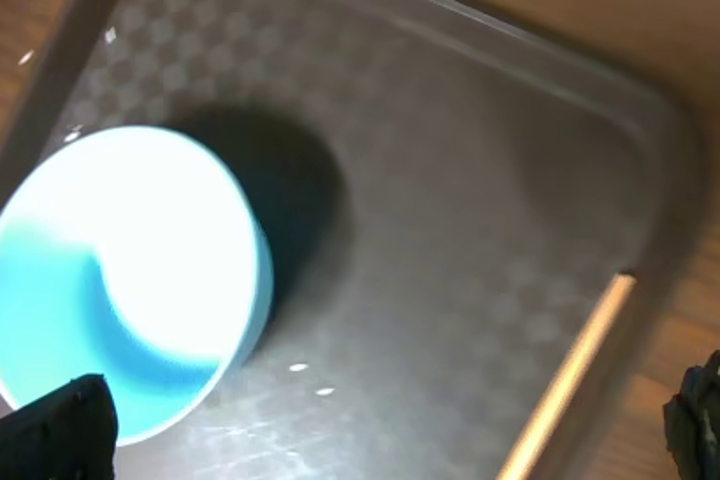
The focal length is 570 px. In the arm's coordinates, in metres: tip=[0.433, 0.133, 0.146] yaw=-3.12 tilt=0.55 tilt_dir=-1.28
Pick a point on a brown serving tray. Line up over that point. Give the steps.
Brown serving tray: at (468, 171)
Spot straight below the gripper: (442, 331)
Error right in the picture ≈ 0.011 m
Error up in the picture ≈ 0.068 m
Picture right, in the arm's axes = (cos(yaw), sin(yaw)) = (cos(-3.12), sin(-3.12)) = (-1.000, -0.022)
Picture up, in the arm's axes = (-sin(yaw), cos(yaw)) = (0.022, -1.000)
Move = error right · picture right + error up · picture up = 0.011 · (-1.000, -0.022) + 0.068 · (0.022, -1.000) = (-0.010, -0.068) m
Target = tip + move = (0.433, 0.133) + (-0.010, -0.068) = (0.423, 0.065) m
Length of the move = √((-0.010)² + (-0.068)²) = 0.069 m
Lined up already (within 0.02 m)? 0.069 ≥ 0.02, so no
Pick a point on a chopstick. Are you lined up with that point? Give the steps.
Chopstick: at (538, 429)
Spot straight below the gripper: (442, 331)
Error right in the picture ≈ 0.039 m
Error up in the picture ≈ -0.039 m
Picture right, in the arm's axes = (cos(yaw), sin(yaw)) = (cos(-3.12), sin(-3.12)) = (-1.000, -0.022)
Picture up, in the arm's axes = (-sin(yaw), cos(yaw)) = (0.022, -1.000)
Move = error right · picture right + error up · picture up = 0.039 · (-1.000, -0.022) + (-0.039) · (0.022, -1.000) = (-0.040, 0.038) m
Target = tip + move = (0.433, 0.133) + (-0.040, 0.038) = (0.393, 0.171) m
Length of the move = √((-0.040)² + 0.038²) = 0.055 m
Lined up (within 0.02 m)? 0.055 ≥ 0.02, so no
